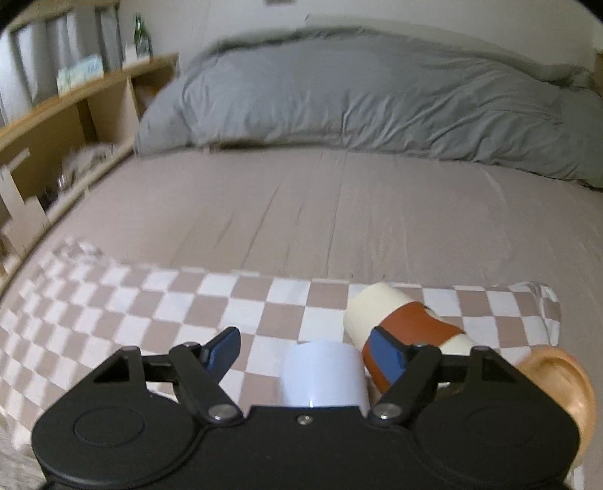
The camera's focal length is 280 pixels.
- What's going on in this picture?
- A black gripper with blue fingertips is over a checked cloth with a white cylindrical object and a cream and brown one lying on its side, with grey bedding and a wooden shelf behind.
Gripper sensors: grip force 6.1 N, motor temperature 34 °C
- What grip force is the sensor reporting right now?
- The grip force is reading 6.1 N.
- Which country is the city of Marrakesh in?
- Morocco
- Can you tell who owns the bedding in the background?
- No, the photo doesn't show who it belongs to.
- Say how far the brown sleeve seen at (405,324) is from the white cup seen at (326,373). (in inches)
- 2.4 inches
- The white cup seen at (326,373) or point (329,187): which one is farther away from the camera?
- point (329,187)
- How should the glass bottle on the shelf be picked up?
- Grip it gently but firmly around its body and keep it upright, since glass can break if it's dropped.
